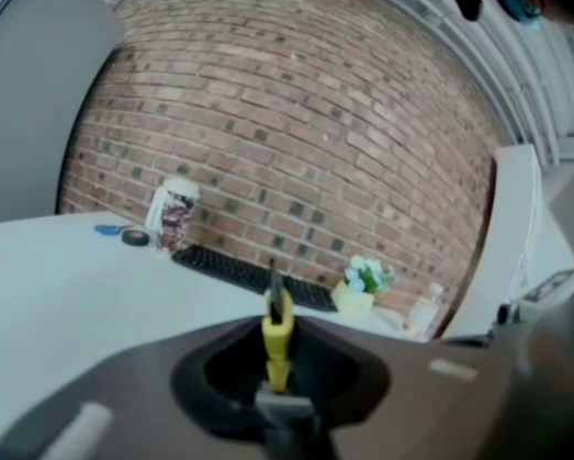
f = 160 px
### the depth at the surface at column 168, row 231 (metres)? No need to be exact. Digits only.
0.33

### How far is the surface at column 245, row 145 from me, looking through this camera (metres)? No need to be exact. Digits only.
0.45

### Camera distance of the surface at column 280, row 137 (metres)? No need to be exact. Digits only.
0.46

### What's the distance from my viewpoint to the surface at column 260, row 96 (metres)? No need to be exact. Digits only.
0.43

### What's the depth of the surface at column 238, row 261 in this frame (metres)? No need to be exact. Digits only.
0.46

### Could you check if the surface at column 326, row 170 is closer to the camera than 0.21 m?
no

